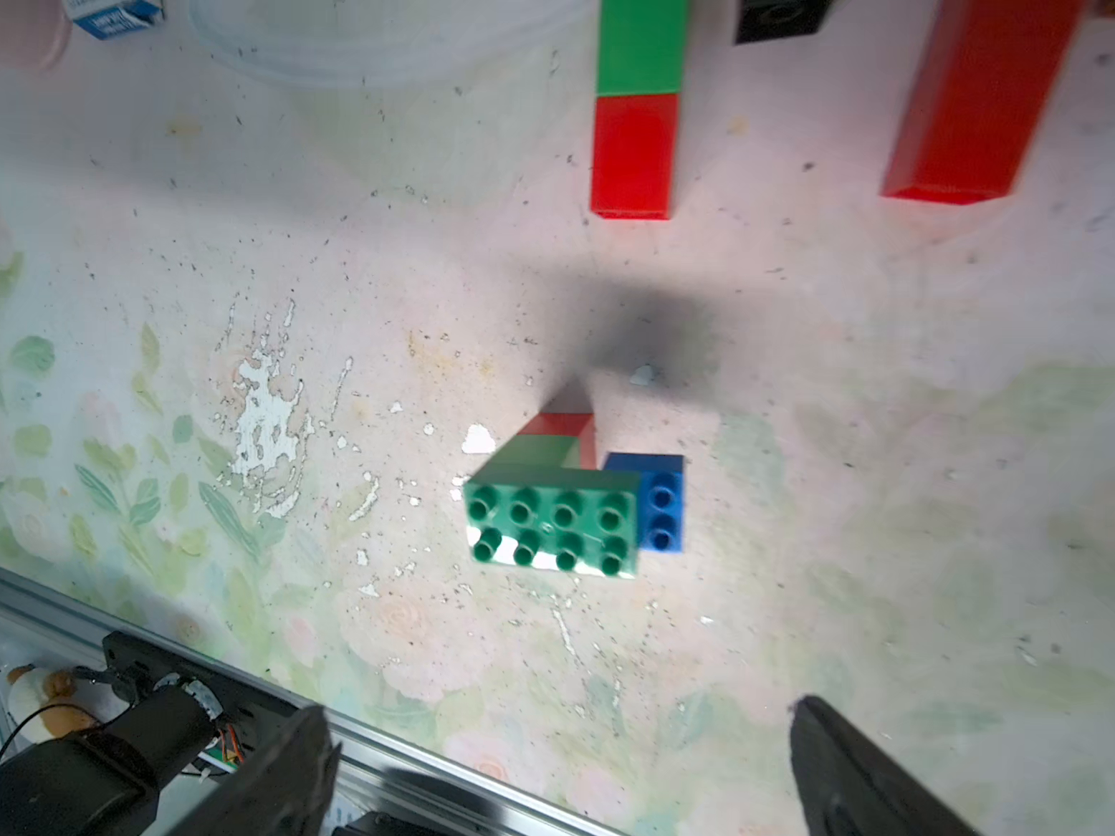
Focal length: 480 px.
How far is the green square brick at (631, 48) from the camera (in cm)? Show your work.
True span ≈ 3.1 cm
Edge pixels: (599, 48), (683, 48)
Span in the image = 683 - 599 = 84 px
Distance from the camera = focal length × true span / span in the image = 480 × 3.1 / 84 = 17.7 cm
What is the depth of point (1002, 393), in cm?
20.8
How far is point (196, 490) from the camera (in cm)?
35.4
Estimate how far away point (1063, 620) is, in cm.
22.9
